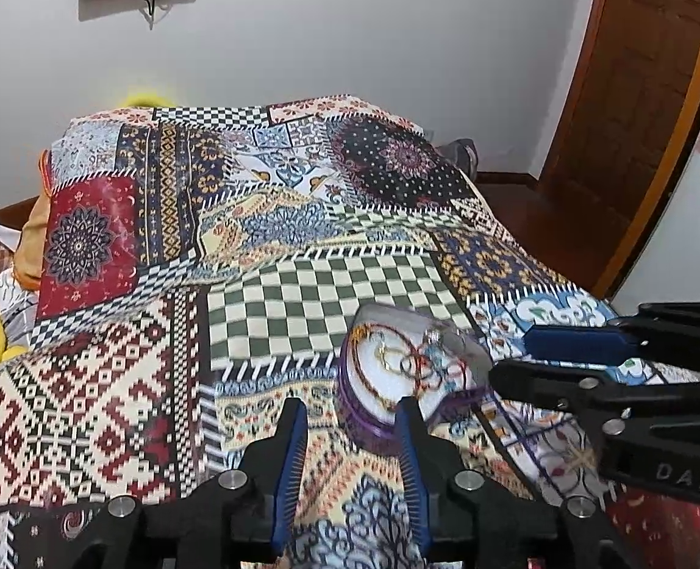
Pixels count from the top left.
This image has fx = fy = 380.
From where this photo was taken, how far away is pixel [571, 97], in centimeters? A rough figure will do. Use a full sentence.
From the viewpoint of this photo, pixel [571, 97] is 162 centimeters away.
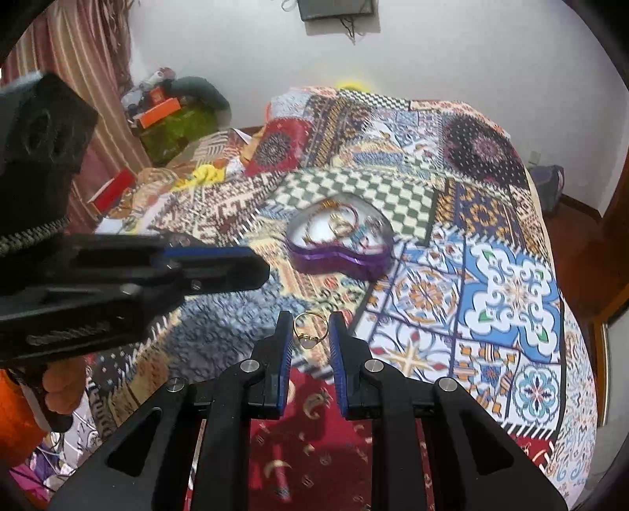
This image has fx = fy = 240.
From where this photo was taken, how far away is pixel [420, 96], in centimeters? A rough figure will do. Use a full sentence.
From the viewpoint of this photo, pixel [420, 96] is 102 centimeters away.
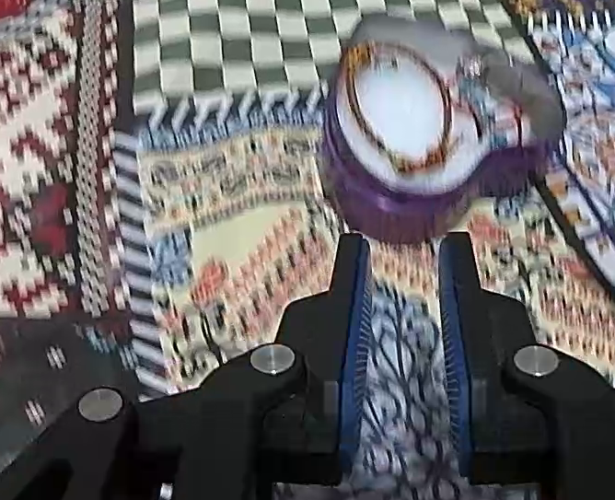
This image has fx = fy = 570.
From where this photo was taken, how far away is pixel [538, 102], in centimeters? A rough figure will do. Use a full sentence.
From the viewpoint of this photo, pixel [538, 102] is 22 centimeters away.
